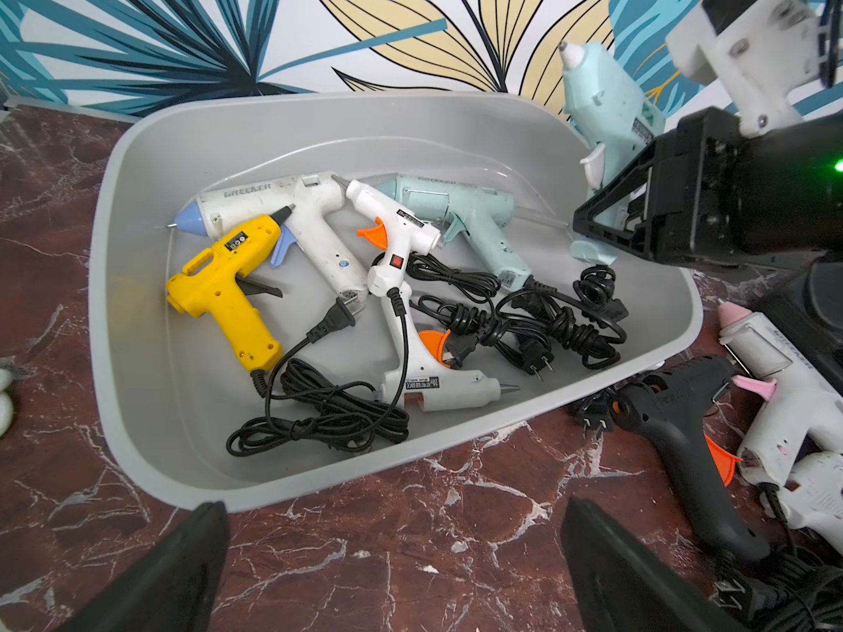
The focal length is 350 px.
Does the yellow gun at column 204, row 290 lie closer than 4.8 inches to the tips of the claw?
No
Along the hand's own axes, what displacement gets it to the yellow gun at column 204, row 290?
Left: 6.2 inches, down: 1.1 inches, forward: 8.1 inches
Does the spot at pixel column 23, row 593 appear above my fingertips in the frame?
No
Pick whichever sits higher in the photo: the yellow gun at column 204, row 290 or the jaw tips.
The yellow gun at column 204, row 290
